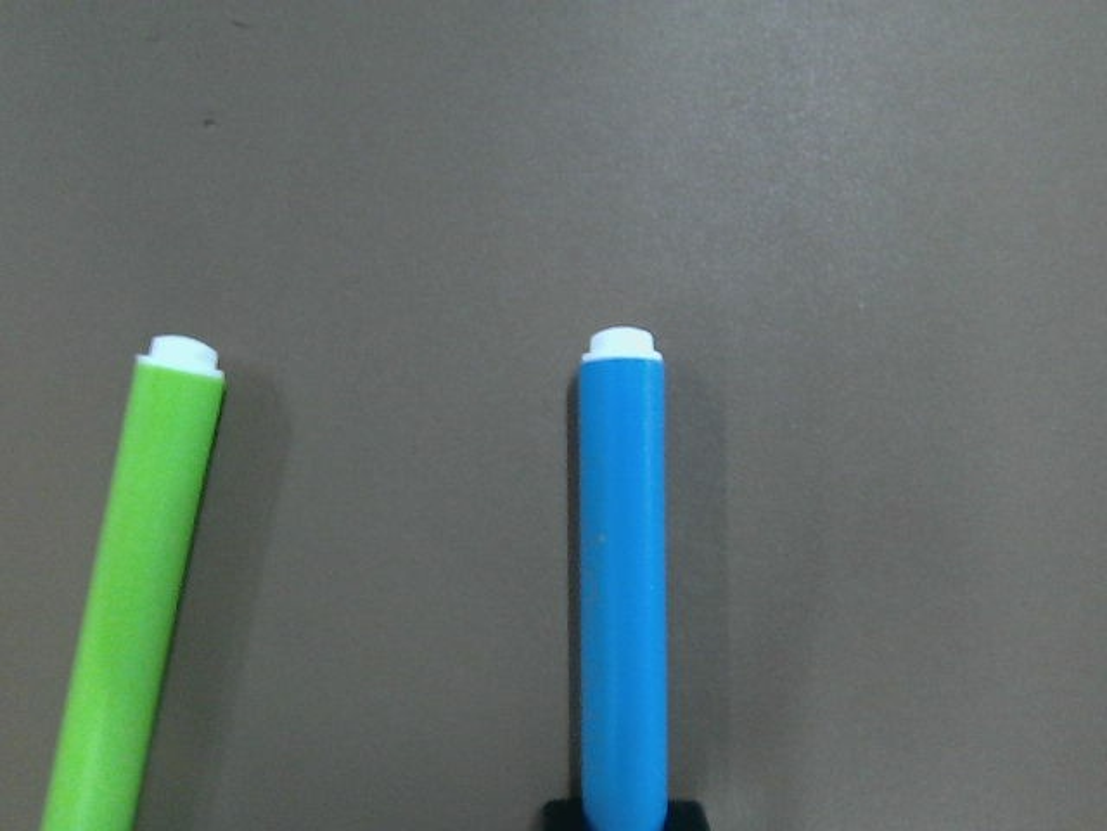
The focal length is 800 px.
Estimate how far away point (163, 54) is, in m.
0.161
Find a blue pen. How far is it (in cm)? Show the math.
Location: (625, 743)
Endpoints: (582, 579), (665, 578)
Apparent size = √((665 − 582)² + (579 − 578)²) = 83 px
True size ≈ 1.5 cm
Depth = focal length × true size ÷ apparent size = 800 × 1.5 ÷ 83 = 14.5 cm
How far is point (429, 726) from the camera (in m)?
0.151
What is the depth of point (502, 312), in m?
0.156
